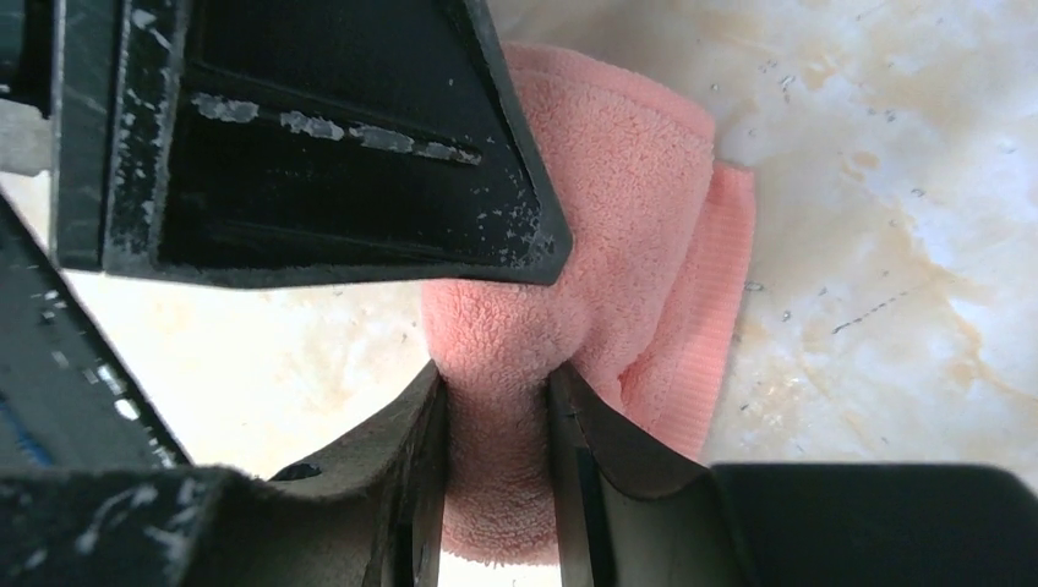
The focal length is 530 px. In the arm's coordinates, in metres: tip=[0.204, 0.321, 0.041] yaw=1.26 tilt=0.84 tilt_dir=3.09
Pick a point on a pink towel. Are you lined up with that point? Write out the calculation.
Pink towel: at (635, 312)
Where the gripper would land if lowered straight down: (505, 369)
Gap right in the image ≈ 0.036 m
Gap up in the image ≈ 0.018 m
Image right, in the arm's axes = (cos(yaw), sin(yaw)) = (cos(1.26), sin(1.26)) = (0.306, 0.952)
Image up, in the arm's axes = (-sin(yaw), cos(yaw)) = (-0.952, 0.306)
Move = gap right * image right + gap up * image up = 0.036 * (0.306, 0.952) + 0.018 * (-0.952, 0.306) = (-0.006, 0.040) m
New position = tip + move = (0.204, 0.321) + (-0.006, 0.040) = (0.198, 0.361) m
Distance to move = sqrt((-0.006)^2 + 0.040^2) = 0.040 m
Lined up (within 0.02 m)? 0.040 >= 0.02, so no
